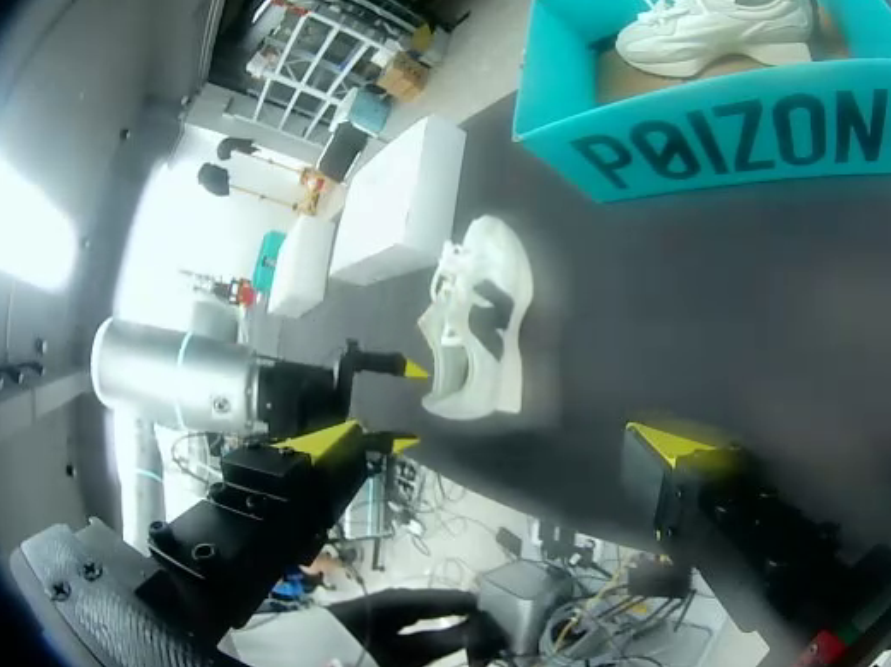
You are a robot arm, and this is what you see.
Which of the white shoebox at (401, 199) or the teal shoebox at (674, 132) could a straight wire from the camera reach only using the longer length?
1. the teal shoebox
2. the white shoebox
2.

If the image were flipped so that left becomes right, which side of the white shoebox at (401, 199) would the teal shoebox at (674, 132) be on, right or left?
1. right
2. left
2.

Suppose the robot picks up the shoe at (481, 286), then the teal shoebox at (674, 132). Which way does its hand move between the picks, right or left?
1. right
2. left
1.

